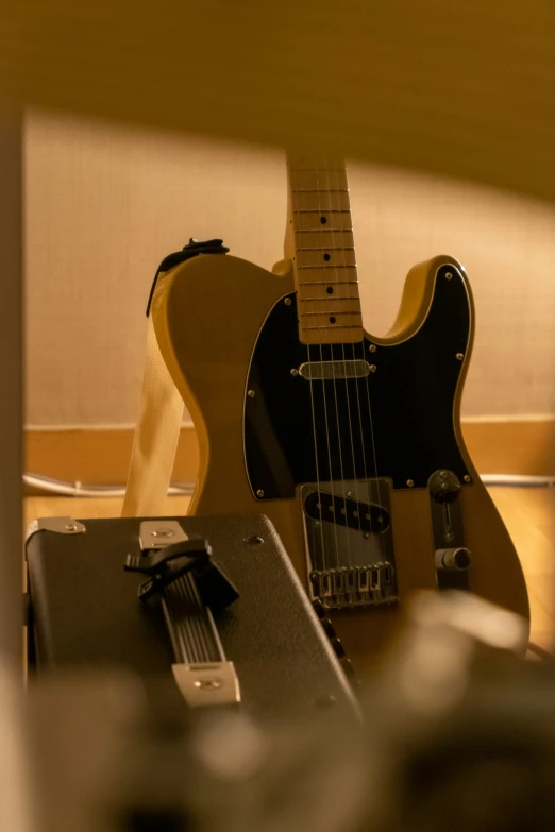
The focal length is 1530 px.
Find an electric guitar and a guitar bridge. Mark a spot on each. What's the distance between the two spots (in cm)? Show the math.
Electric guitar: pixel (339, 417), depth ≈ 131.4 cm
Guitar bridge: pixel (349, 543), depth ≈ 129.7 cm
Gap across the image ≈ 10.7 cm
Depth gap = 131.4 - 129.7 = 1.7 cm
Total distance = sqrt(gap across the image^2 + depth gap^2) = sqrt(10.7^2 + 1.7^2) = 10.8 cm
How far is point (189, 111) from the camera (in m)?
0.502
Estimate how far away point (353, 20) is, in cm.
50.0
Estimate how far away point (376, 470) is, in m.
1.324
